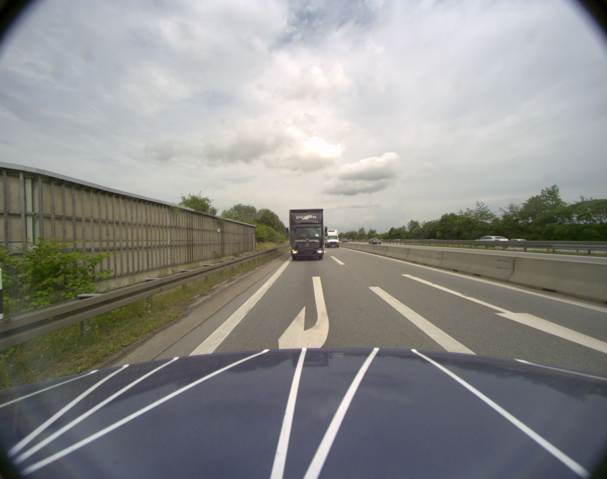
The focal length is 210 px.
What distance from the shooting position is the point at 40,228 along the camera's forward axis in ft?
14.6

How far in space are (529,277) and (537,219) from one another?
5225 centimetres

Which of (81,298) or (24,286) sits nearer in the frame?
(24,286)

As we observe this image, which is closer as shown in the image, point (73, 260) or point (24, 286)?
point (24, 286)

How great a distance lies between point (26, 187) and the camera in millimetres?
4265

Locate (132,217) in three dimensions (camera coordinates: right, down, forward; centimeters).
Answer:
(-542, -76, 672)

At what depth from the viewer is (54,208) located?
4666 millimetres

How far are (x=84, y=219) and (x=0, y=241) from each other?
1479mm

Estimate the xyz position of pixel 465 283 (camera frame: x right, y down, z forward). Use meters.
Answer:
(5.56, 1.42, 7.38)

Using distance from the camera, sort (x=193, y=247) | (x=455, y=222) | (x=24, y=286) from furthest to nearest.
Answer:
(x=455, y=222)
(x=193, y=247)
(x=24, y=286)

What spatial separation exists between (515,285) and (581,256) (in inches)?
566

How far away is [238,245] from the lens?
54.6 ft

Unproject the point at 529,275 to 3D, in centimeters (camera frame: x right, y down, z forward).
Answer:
(647, 97, 615)

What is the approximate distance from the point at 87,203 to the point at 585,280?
12006 millimetres

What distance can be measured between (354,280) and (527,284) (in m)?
4.93

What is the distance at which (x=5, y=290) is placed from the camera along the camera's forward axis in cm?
391

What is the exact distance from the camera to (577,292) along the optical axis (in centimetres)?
499

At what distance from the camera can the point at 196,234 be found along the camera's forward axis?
1058 cm

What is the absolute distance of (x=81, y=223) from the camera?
5234 millimetres

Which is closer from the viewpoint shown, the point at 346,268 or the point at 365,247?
the point at 346,268

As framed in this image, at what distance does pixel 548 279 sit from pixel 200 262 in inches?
503

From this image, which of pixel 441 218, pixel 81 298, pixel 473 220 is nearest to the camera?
pixel 81 298

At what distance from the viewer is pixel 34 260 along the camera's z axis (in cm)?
396
